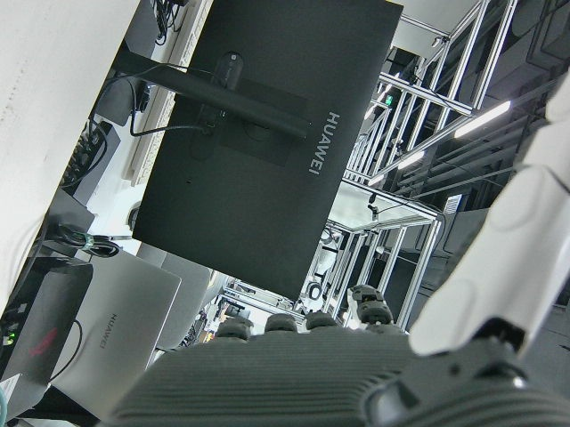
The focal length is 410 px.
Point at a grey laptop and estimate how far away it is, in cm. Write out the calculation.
Position in the image: (126, 307)
Opposite edges: (84, 408), (140, 259)
Apparent span = sqrt((140 - 84)^2 + (408 - 259)^2) = 159 px
True span ≈ 31.7 cm
Distance = focal length * true span / apparent span = 410 * 31.7 / 159 = 81.7 cm
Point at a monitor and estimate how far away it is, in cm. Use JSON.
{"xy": [238, 199], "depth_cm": 70.0}
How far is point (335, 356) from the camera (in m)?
0.090
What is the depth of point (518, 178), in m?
0.082
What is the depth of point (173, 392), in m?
0.082
